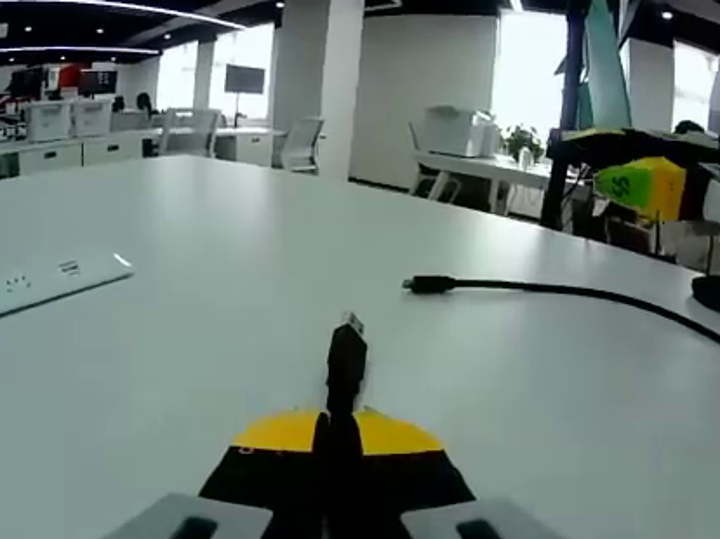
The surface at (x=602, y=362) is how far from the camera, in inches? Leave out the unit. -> 7.0
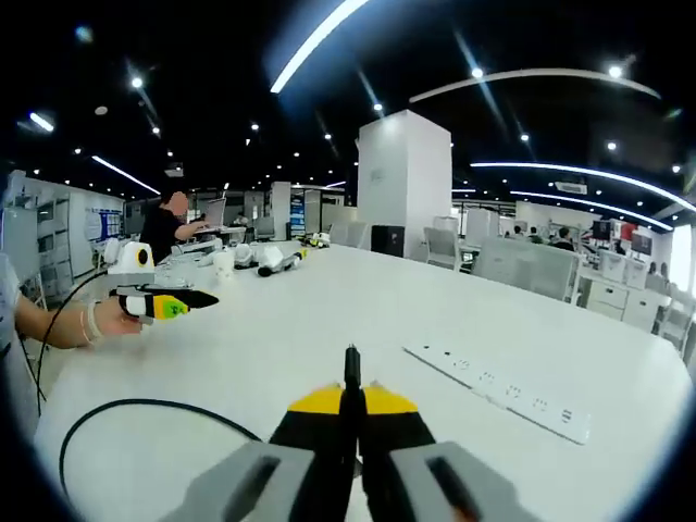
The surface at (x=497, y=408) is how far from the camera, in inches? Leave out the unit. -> 7.4
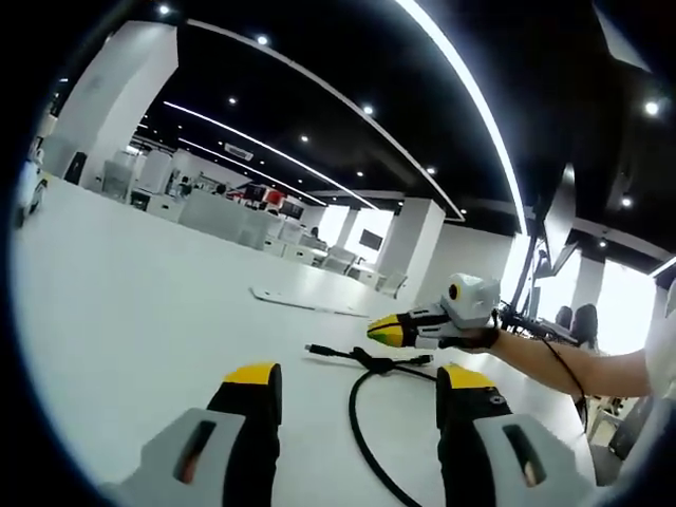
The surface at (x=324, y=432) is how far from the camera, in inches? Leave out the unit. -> 5.2
